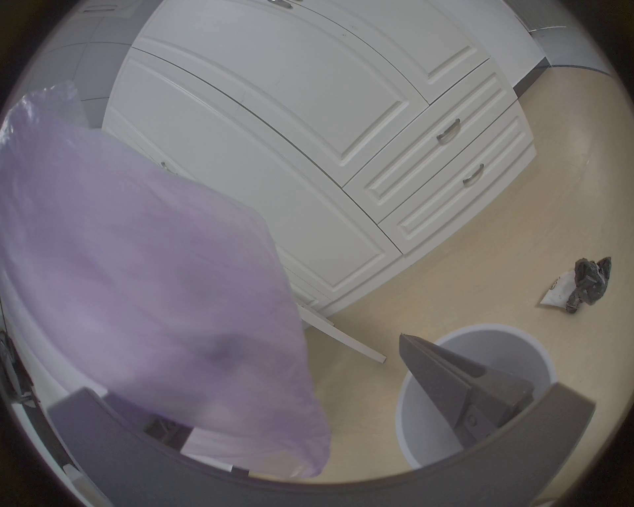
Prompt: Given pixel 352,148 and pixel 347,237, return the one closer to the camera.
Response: pixel 352,148

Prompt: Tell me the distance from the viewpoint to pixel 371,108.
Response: 39.7cm

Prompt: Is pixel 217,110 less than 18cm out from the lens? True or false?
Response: false

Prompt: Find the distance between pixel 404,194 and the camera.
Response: 52.5cm

